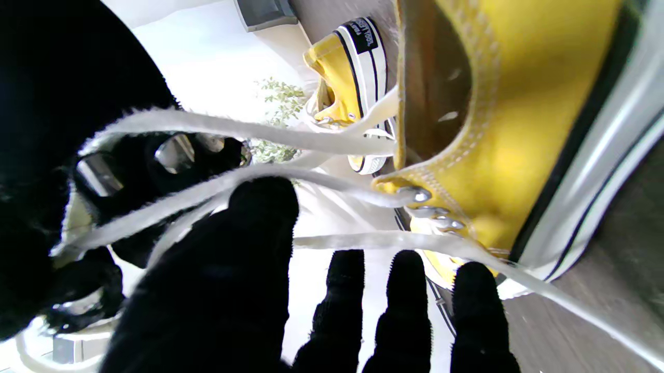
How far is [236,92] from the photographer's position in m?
0.571

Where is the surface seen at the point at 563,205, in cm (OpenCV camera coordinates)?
(7.6, 0.1, 8.8)

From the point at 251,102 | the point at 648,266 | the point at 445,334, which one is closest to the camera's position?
the point at 648,266

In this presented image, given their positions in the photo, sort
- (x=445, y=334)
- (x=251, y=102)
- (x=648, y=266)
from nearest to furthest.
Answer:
1. (x=648, y=266)
2. (x=445, y=334)
3. (x=251, y=102)

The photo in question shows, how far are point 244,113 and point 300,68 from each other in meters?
0.162

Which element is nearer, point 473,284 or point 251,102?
point 473,284

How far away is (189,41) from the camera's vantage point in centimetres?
61.7

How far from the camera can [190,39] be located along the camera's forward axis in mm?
620

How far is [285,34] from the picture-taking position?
0.635 meters

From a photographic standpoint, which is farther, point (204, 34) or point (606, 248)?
point (204, 34)

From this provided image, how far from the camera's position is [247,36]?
630 mm

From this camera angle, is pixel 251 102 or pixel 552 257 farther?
pixel 251 102

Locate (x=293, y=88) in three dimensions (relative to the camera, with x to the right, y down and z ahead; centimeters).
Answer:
(-5.8, -23.1, 58.0)

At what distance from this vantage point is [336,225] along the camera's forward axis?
0.466 meters

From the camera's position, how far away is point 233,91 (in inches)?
22.52

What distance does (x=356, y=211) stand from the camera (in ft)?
1.556

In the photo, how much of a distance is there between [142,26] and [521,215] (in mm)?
819

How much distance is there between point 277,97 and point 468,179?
0.539 meters

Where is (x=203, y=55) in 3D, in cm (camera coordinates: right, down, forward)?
(-25.3, -31.4, 60.4)

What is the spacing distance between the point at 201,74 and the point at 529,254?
2.113ft

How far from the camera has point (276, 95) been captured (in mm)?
571

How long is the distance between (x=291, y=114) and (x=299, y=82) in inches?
3.32

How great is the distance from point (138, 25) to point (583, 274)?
2.784 ft
